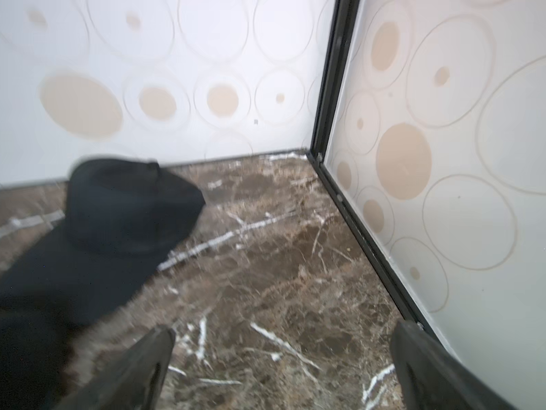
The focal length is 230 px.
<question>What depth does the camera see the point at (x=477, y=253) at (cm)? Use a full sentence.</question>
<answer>The point at (x=477, y=253) appears at a camera distance of 24.6 centimeters.</answer>
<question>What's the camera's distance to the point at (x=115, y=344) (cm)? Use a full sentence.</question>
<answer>The range from the camera to the point at (x=115, y=344) is 25.1 centimeters.</answer>
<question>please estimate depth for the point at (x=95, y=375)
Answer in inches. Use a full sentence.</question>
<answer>The point at (x=95, y=375) is at a depth of 9.2 inches.</answer>
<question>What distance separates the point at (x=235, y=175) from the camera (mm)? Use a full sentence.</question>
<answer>Looking through the camera, the point at (x=235, y=175) is about 440 millimeters away.</answer>
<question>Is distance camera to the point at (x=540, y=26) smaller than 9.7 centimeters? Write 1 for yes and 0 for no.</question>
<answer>0</answer>
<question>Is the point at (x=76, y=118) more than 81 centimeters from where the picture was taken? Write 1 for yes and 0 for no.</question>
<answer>0</answer>
